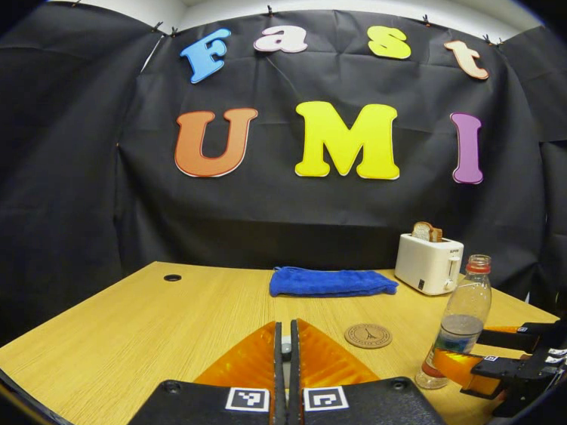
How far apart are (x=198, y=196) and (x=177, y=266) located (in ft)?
0.886

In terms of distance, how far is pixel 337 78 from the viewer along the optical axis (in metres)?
0.750

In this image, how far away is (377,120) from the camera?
2.355 ft

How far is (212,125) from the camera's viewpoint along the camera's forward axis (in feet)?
2.602

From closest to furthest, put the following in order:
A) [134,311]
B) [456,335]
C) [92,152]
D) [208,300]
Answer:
[456,335] < [134,311] < [208,300] < [92,152]

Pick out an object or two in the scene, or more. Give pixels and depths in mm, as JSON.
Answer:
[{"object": "coaster", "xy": [368, 336], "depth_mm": 353}]

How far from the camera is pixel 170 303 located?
448mm

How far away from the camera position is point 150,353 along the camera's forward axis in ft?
0.862

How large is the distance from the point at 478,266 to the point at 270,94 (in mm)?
851

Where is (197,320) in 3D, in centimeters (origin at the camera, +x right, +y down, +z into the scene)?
(-16.6, 23.1, 39.6)

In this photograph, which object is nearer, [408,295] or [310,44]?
[408,295]

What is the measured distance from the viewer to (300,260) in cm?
73.6

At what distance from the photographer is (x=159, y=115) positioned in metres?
0.792

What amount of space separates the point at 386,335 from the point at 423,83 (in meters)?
0.981

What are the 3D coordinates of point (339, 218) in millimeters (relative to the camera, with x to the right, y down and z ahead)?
(169, 20, 715)

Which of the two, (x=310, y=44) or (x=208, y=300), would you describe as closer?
(x=208, y=300)

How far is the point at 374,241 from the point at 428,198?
247mm

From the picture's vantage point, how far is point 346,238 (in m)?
0.719
